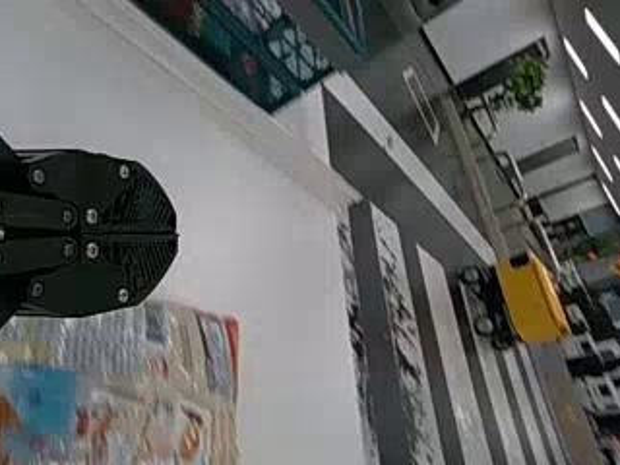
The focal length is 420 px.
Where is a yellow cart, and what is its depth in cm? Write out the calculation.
Location: (524, 316)
Opposite edges: (502, 261), (526, 341)
Span in the image = sqrt((526 - 502)^2 + (341 - 261)^2) = 84 px
Physical span: about 74.9 cm
Depth = focal length * physical span / span in the image = 420 * 74.9 / 84 = 374.5 cm
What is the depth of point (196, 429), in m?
0.24
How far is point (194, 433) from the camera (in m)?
0.24
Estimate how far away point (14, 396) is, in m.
0.18
